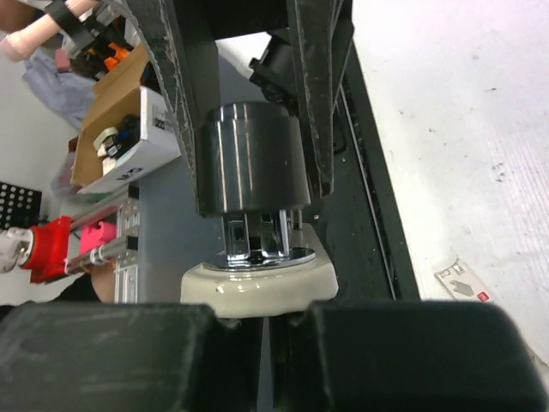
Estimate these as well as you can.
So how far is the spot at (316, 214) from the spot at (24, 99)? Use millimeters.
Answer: 2698mm
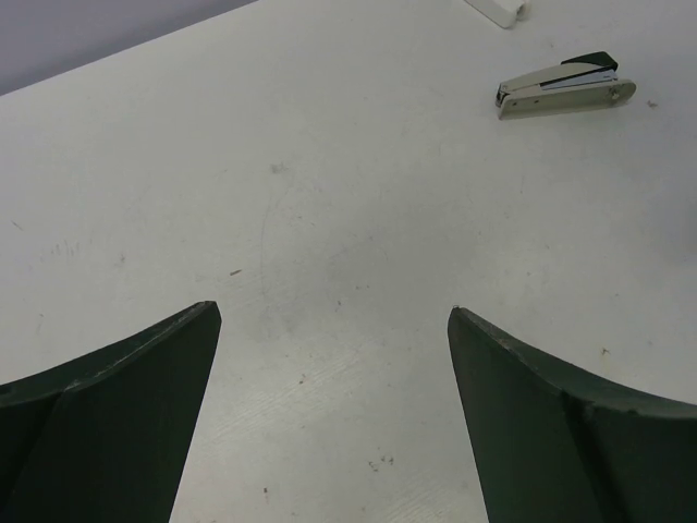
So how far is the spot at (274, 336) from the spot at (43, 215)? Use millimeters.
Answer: 301mm
